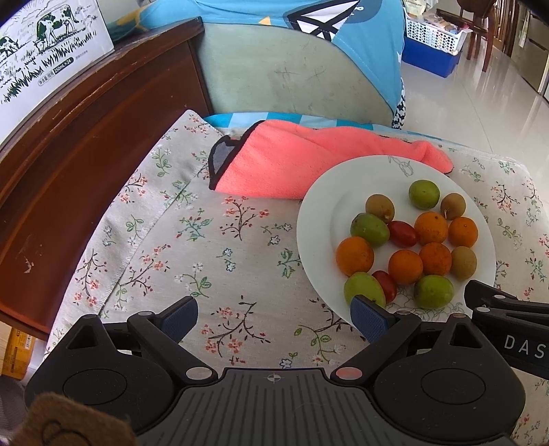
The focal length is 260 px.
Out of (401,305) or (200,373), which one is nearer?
(200,373)

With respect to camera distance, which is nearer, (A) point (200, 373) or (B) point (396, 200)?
(A) point (200, 373)

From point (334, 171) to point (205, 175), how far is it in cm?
16.2

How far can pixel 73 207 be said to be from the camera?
216 millimetres

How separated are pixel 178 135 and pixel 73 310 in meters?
0.264

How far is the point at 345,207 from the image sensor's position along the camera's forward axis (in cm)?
24.4

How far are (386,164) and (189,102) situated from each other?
12.21 inches

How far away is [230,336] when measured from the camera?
0.197 m

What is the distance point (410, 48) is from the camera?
112.1cm

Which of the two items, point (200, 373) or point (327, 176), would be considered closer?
point (200, 373)

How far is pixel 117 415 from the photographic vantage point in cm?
3.7

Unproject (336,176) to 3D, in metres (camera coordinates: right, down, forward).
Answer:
(0.063, -0.063, 0.256)

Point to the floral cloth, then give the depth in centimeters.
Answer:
(192, 246), 24.9 centimeters

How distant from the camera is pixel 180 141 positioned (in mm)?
323

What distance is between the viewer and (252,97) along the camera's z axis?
38.6cm

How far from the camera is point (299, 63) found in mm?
307

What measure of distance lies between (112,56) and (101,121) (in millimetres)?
89

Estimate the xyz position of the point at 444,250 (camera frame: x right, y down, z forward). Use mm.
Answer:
(143, 11, 183)
